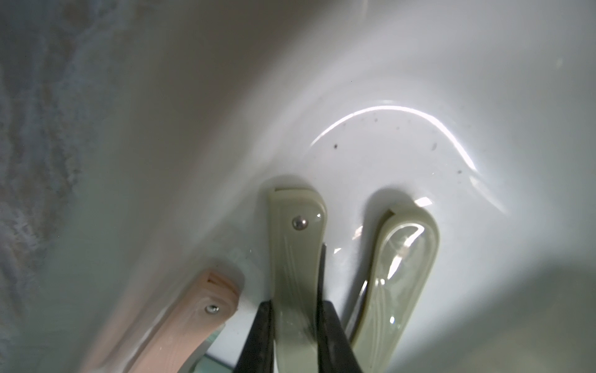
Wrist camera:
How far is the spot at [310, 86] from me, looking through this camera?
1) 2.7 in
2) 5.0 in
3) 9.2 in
1) 2.7 in
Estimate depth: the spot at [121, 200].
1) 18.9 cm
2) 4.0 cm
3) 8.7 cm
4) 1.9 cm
3) 8.7 cm
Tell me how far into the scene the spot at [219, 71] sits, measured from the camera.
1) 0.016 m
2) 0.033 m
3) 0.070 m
3) 0.070 m
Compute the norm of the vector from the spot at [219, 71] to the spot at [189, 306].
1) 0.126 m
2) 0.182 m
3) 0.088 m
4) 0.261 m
3) 0.088 m
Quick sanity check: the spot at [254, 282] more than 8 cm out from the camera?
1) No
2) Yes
2) Yes
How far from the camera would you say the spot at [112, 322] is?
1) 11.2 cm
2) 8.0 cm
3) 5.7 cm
1) 11.2 cm
